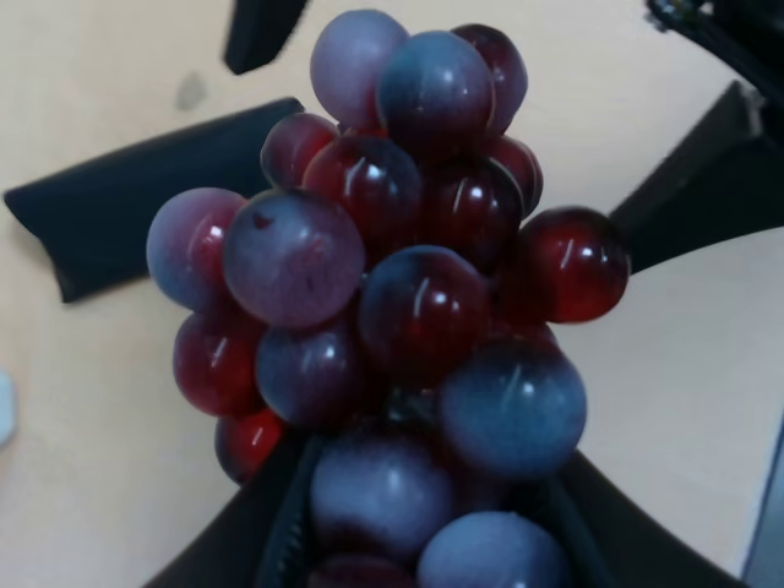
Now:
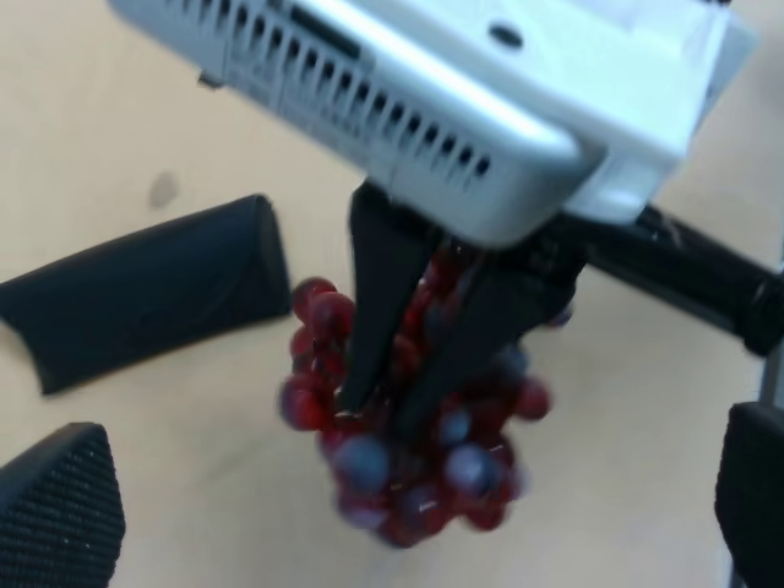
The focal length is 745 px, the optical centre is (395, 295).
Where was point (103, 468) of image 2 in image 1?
on the gripper
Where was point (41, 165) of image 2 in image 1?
[61, 61]
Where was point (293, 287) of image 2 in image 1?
hidden
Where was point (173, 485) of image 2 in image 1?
hidden
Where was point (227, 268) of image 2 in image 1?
[255, 178]
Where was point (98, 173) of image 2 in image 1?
[121, 71]
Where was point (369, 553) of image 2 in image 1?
hidden
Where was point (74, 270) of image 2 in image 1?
[94, 172]
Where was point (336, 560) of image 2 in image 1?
hidden
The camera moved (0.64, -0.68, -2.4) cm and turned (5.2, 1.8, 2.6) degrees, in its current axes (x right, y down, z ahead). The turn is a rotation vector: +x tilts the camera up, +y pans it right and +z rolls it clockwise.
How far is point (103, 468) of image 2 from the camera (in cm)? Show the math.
Match in image 1: it moves with the camera, so can't triangulate
Depth by eye ≈ 11.5 cm
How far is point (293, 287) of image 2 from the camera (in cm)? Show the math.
Match in image 1: hidden, so can't triangulate
Depth by eye ≈ 45.0 cm
